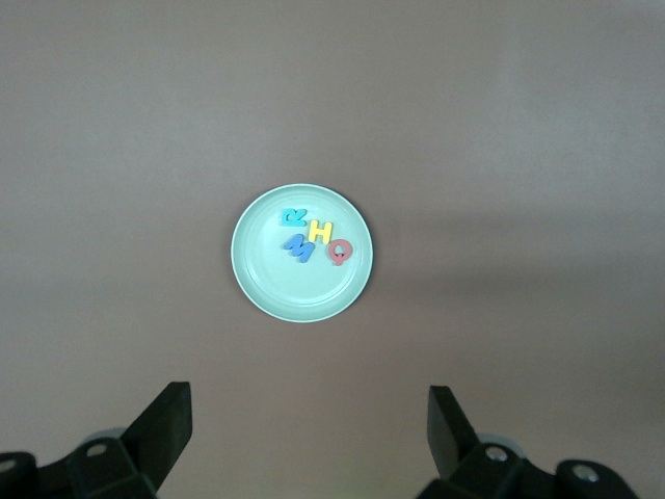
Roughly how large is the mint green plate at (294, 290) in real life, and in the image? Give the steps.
True span: about 20.0 cm
Edge pixels: (231, 253), (372, 253)
Span in pixels = 372 - 231 = 141 px
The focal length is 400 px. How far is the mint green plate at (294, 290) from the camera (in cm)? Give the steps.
Distance = focal length * true span / span in pixels = 400 * 20.0 / 141 = 56.7 cm
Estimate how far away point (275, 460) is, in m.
0.65
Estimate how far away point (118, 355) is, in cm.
61.8
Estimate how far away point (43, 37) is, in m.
0.54
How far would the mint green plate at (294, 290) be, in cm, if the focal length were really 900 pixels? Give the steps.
Distance = focal length * true span / span in pixels = 900 * 20.0 / 141 = 127.7 cm
